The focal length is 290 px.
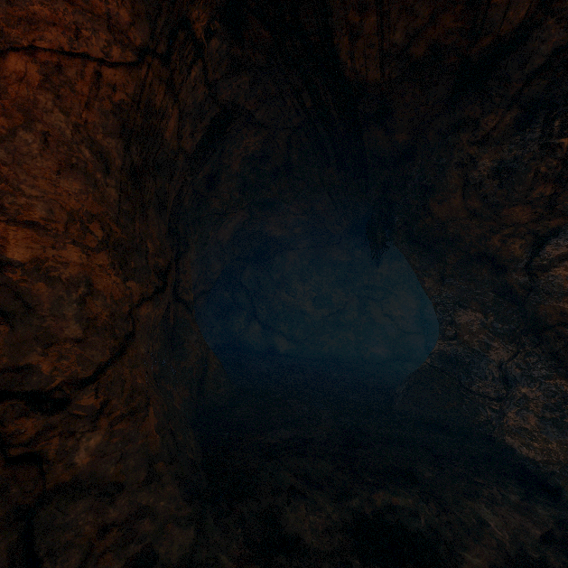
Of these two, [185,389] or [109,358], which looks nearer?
[109,358]

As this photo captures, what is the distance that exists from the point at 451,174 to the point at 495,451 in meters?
3.88

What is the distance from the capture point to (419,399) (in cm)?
539

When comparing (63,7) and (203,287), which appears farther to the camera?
(203,287)

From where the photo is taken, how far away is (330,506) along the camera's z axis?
2.56 m

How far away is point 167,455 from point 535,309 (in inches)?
181

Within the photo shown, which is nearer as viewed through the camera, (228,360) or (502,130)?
(502,130)

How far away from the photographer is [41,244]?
1.94 metres

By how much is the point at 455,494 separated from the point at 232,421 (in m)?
3.07

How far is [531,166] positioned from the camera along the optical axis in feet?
10.9

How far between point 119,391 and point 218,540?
137 cm

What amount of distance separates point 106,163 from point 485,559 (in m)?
4.38

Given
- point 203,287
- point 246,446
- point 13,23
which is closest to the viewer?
point 13,23

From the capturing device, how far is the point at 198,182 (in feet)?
17.0

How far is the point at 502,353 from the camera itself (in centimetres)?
474

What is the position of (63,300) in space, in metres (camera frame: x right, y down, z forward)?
(-1.56, 0.11, 2.04)

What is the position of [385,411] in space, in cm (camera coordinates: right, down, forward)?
(189, 237, 541)

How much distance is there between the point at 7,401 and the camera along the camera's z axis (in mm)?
1721

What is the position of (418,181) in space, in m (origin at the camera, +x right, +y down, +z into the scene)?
(2.38, -1.82, 5.10)

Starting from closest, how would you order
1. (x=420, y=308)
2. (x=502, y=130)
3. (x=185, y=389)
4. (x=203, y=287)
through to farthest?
(x=502, y=130), (x=185, y=389), (x=203, y=287), (x=420, y=308)

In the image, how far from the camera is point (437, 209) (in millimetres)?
4716

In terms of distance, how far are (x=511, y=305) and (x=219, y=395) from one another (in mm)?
5033

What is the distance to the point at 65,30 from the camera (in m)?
1.96
